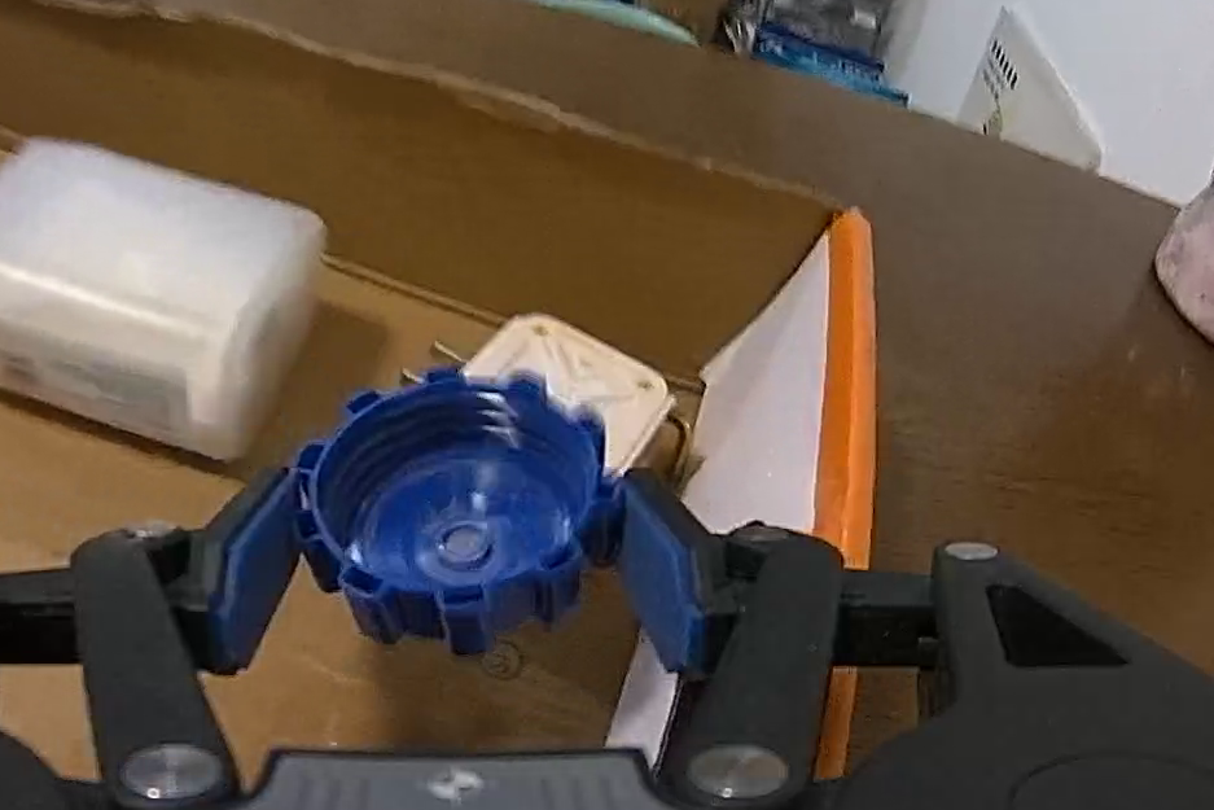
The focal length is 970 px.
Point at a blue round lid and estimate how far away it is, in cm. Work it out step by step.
Pixel: (459, 504)
Endpoints: (304, 548), (610, 478)
Size in pixels = sqrt((610 - 304)**2 + (548 - 478)**2) = 314 px
Physical size ~ 4.2 cm
Depth = focal length * physical size / size in pixels = 970 * 4.2 / 314 = 13.0 cm
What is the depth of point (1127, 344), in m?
0.310
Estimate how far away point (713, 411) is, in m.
0.232
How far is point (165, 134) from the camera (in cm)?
26.8
